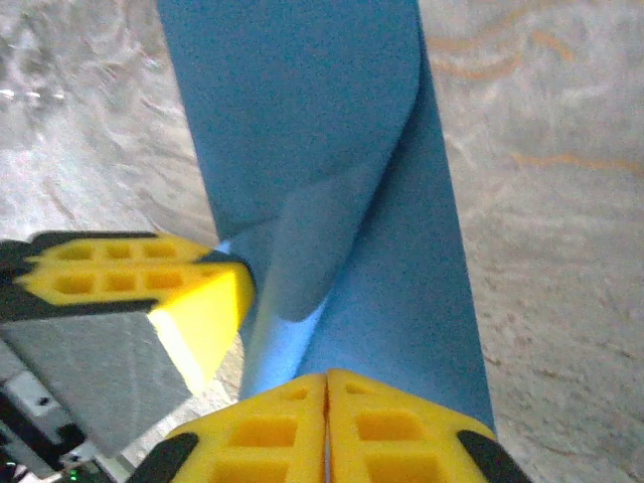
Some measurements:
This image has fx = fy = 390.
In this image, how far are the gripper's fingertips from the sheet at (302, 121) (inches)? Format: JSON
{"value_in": 3}
